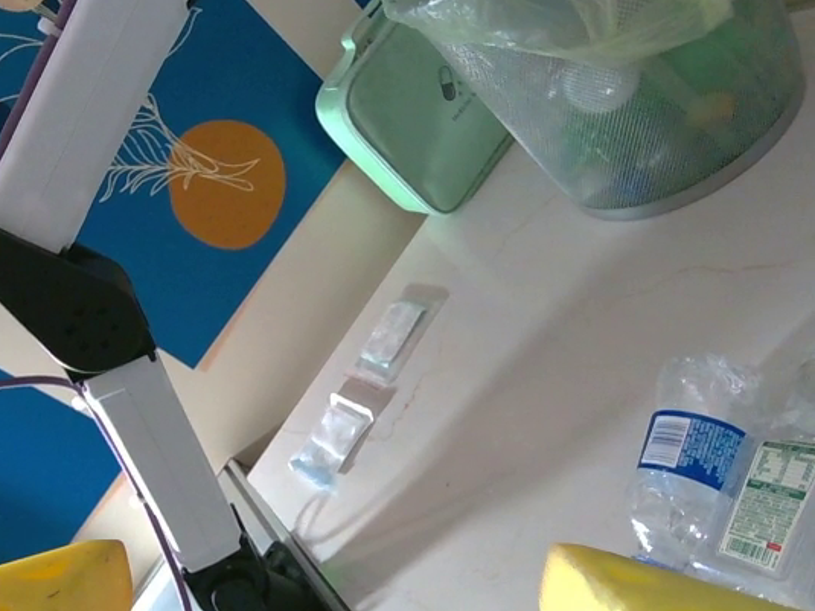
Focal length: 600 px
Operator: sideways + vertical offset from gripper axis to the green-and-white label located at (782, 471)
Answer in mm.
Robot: right 238 millimetres, then down 123 millimetres
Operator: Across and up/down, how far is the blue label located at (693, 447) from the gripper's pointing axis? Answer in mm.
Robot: right 217 millimetres, then down 138 millimetres
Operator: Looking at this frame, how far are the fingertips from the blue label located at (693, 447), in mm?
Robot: 344 millimetres
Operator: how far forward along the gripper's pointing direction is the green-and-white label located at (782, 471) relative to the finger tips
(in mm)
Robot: 187 millimetres
